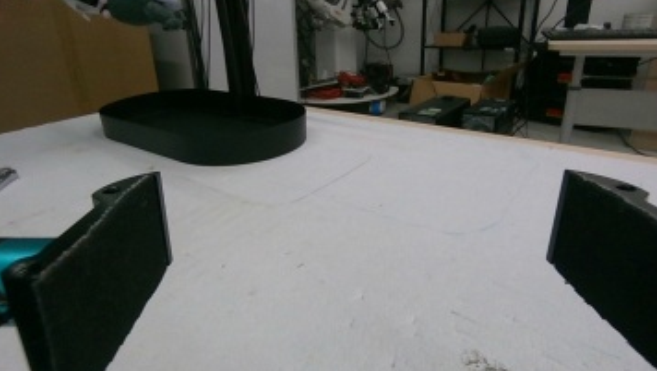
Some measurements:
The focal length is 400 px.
Report the depth value at point [480, 338].
A) 5.7 centimeters
B) 17.6 centimeters
C) 10.0 centimeters
B)
How far off is point [144, 72] from whoever took this picture?
A) 199.3 centimeters
B) 91.5 centimeters
A)
Estimate depth: point [571, 26].
A) 152.7 centimeters
B) 226.6 centimeters
A)
Between point [163, 347] and point [403, 165], what's the distance?
A) 16.2 centimeters
B) 38.5 centimeters
C) 25.0 centimeters
C)
Find the difference in distance from the camera, point [425, 37] versus point [416, 170].
A) 1405.6 centimeters
B) 826.3 centimeters
C) 485.7 centimeters
D) 285.5 centimeters
D)
please estimate depth for point [403, 165]
A) 69.8 centimeters
B) 36.3 centimeters
C) 134.3 centimeters
B)
Tell me how far it is between point [571, 26] and point [480, 338].
A) 254.1 centimeters
B) 118.5 centimeters
C) 173.5 centimeters
D) 81.0 centimeters
C)
How far is point [163, 347] from where the picture was taken?
A) 17.6 centimeters
B) 31.2 centimeters
A)
